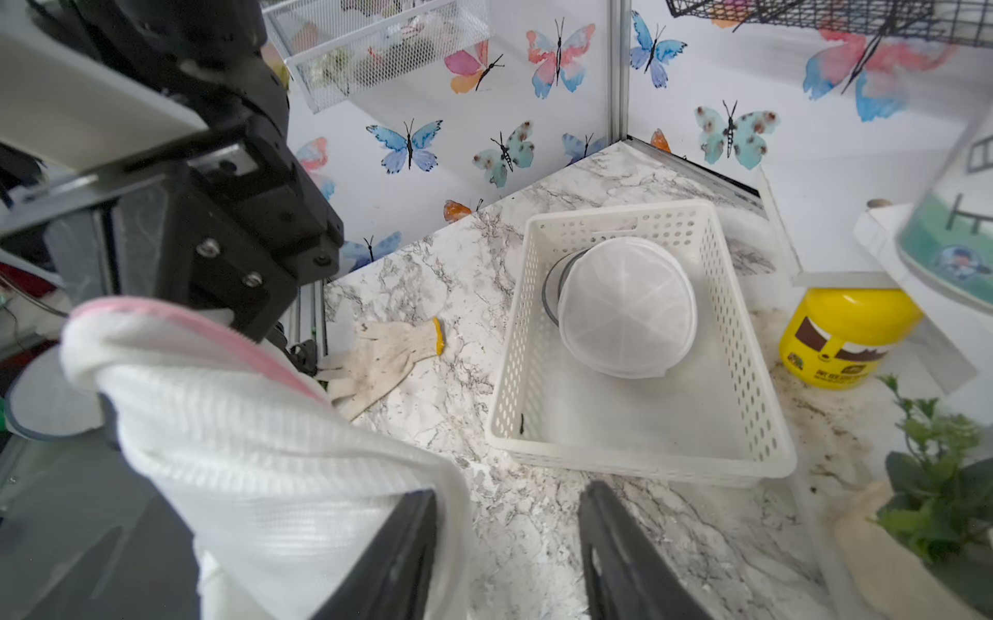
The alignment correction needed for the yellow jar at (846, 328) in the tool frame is 289 millimeters to the right and 57 millimeters down.
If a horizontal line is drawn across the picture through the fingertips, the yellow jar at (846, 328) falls above it.
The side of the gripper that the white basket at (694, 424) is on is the right.
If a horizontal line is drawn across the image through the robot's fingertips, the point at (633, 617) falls below it.
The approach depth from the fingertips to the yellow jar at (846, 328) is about 193 millimeters.
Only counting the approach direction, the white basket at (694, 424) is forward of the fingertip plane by 216 millimeters.
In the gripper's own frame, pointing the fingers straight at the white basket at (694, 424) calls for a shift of 204 millimeters to the right and 179 millimeters down.
